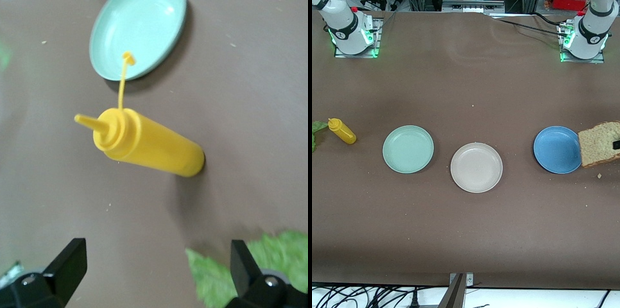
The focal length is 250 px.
- How far forward of the tool tip is the lettuce at <278, 267>, along the tool axis?
a) 0.076 m
b) 0.297 m
c) 0.151 m
- a) 0.076 m
- What's the distance to the yellow bottle at <147, 142> from the camera position?
a) 1.603 m
b) 0.218 m
c) 0.825 m
d) 0.424 m
- b) 0.218 m
- The lettuce at <278, 267>: lateral and vertical shift needed to align the TCP?
a) left: 0.114 m and up: 0.063 m
b) left: 0.114 m and down: 0.063 m
c) right: 0.114 m and up: 0.063 m
d) right: 0.114 m and down: 0.063 m
- d) right: 0.114 m and down: 0.063 m
- How should I move — left/right, up/down — so the gripper aims at the yellow bottle at <147, 142>?
a) left: 0.015 m and up: 0.064 m
b) left: 0.015 m and down: 0.064 m
- a) left: 0.015 m and up: 0.064 m
